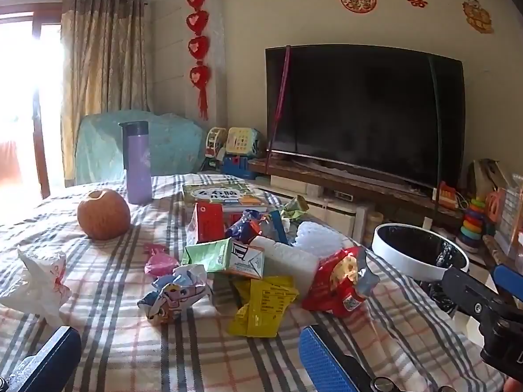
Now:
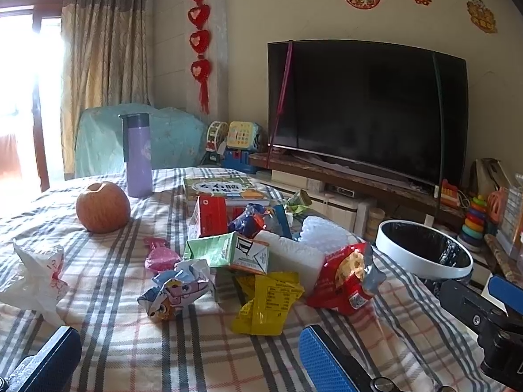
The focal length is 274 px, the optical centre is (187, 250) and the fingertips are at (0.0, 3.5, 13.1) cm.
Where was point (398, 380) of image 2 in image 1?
[393, 380]
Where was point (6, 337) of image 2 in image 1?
[10, 340]
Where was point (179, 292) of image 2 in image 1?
[177, 296]
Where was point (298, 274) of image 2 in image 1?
[293, 278]
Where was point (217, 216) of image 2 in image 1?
[214, 223]
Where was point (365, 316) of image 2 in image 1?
[360, 318]
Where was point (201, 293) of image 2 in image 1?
[198, 297]
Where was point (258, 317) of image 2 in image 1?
[254, 319]
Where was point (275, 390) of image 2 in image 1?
[270, 389]
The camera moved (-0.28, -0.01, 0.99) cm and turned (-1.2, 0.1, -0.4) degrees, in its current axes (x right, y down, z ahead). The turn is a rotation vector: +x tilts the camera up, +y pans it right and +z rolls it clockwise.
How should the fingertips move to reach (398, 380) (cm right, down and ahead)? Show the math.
Same point in image 1: (393, 380)
Lens distortion: too large to triangulate
Depth by eye ≈ 16.1 cm
Right of the camera ≈ 18.1 cm
Down from the camera ≈ 11.2 cm
Offset = (right, down, depth) − fingertips = (18.1, 11.2, 16.1) − (0.0, 3.5, 13.1) = (18.1, 7.7, 3.0) cm
Between the fingers? no
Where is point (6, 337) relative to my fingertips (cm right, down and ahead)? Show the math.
Same point in image 1: (10, 340)
Lens distortion: too large to triangulate
Depth by eye ≈ 21.6 cm
Right of the camera ≈ -17.8 cm
Down from the camera ≈ 8.6 cm
Offset = (right, down, depth) − fingertips = (-17.8, 8.6, 21.6) − (0.0, 3.5, 13.1) = (-17.8, 5.1, 8.5) cm
Between the fingers? no
